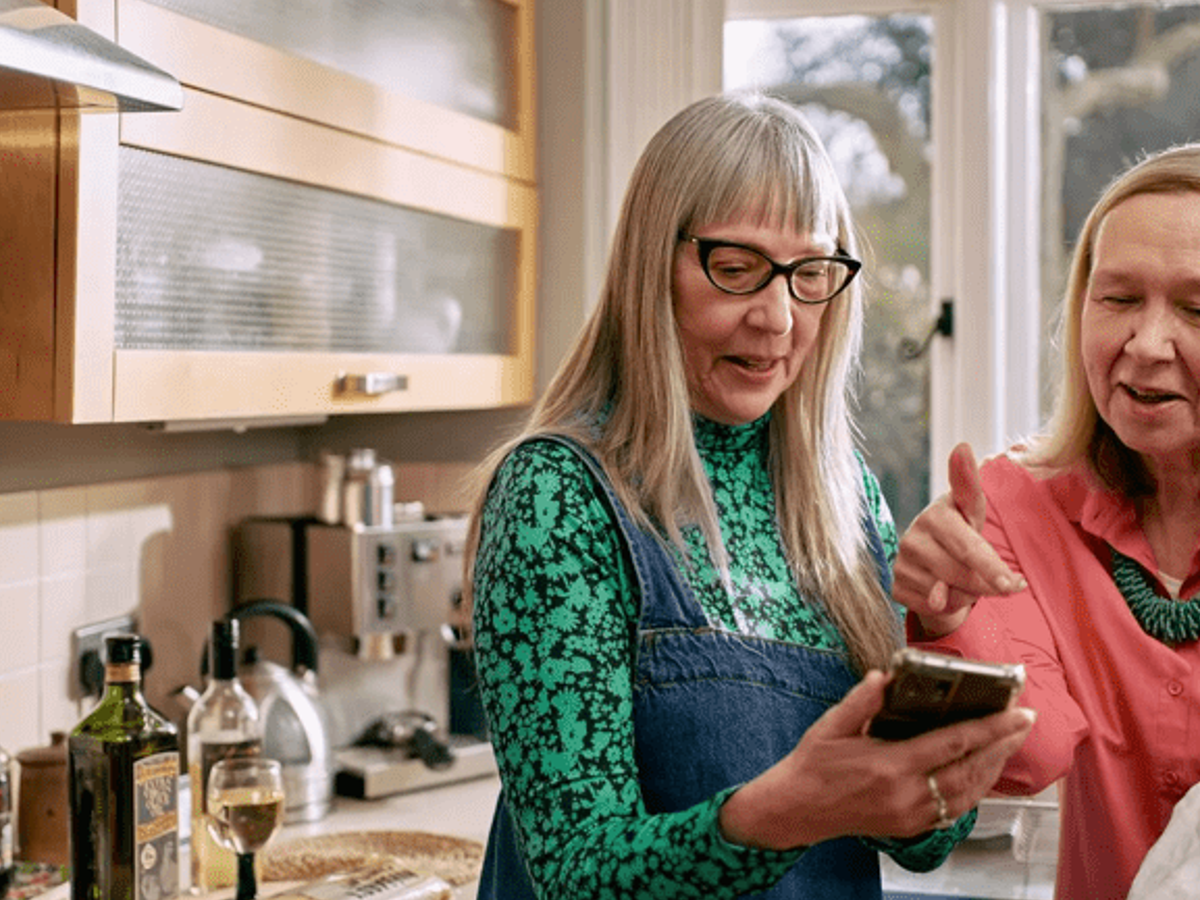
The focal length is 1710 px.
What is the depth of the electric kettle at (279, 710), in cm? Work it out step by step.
Opposite edges: (266, 598), (310, 820)
Real size: about 31.7 cm
Size in pixels = sqrt((310 - 266)^2 + (820 - 598)^2) = 226 px
Distance from the camera = focal length * real size / size in pixels = 1710 * 31.7 / 226 = 239.9 cm
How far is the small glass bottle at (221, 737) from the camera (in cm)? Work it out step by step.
Opposite edges: (223, 618), (223, 888)
Real size: about 33.3 cm
Size in pixels = 888 - 618 = 270 px
Distance from the camera = focal length * real size / size in pixels = 1710 * 33.3 / 270 = 210.9 cm
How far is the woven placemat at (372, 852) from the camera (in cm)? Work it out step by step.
Opposite edges: (261, 855), (482, 859)
Real size: about 28.3 cm
Size in pixels = sqrt((482 - 261)^2 + (859 - 855)^2) = 221 px
Distance from the camera = focal length * real size / size in pixels = 1710 * 28.3 / 221 = 219.0 cm
